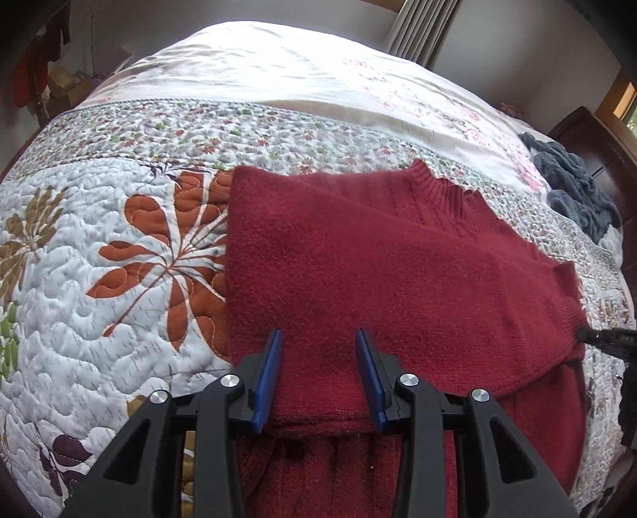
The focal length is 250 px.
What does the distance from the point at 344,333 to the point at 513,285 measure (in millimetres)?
198

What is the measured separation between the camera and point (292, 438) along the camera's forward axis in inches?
3.85

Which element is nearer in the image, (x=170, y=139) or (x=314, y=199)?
(x=314, y=199)

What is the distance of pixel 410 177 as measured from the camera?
0.23 m

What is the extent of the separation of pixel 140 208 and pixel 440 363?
237 millimetres

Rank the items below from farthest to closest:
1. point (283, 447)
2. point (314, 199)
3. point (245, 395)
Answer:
point (314, 199)
point (283, 447)
point (245, 395)

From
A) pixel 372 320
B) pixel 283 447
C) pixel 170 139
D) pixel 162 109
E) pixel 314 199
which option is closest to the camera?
pixel 283 447

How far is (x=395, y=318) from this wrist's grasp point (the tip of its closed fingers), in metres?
0.05

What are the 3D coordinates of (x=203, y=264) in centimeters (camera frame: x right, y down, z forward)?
(-7.4, -0.4, 14.4)

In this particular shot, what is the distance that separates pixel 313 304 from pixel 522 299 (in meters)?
0.22

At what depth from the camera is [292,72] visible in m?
0.38

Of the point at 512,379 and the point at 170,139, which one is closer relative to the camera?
the point at 512,379

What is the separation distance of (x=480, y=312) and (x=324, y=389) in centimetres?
13.7

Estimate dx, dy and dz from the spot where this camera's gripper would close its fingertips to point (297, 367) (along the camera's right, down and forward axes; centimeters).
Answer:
(-1.0, 1.3, -1.5)

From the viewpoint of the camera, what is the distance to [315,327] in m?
0.13

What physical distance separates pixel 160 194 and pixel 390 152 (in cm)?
26.5

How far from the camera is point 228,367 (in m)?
0.12

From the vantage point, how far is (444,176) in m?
0.30

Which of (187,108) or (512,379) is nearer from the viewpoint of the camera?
(512,379)

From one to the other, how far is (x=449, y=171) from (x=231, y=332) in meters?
0.36

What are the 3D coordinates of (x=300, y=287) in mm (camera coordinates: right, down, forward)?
(-10, 9, 134)

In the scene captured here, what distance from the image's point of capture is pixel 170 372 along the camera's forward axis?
0.347ft

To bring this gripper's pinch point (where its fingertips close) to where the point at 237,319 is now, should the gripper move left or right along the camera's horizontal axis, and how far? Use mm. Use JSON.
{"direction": "left", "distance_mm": 42}

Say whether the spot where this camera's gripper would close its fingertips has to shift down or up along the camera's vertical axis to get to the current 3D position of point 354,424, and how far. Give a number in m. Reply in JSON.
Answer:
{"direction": "down", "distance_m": 0.041}

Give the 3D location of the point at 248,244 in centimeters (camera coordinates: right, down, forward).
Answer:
(-4.2, -1.6, 14.0)

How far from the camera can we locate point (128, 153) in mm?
166

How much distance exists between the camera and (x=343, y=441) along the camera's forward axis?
0.10m
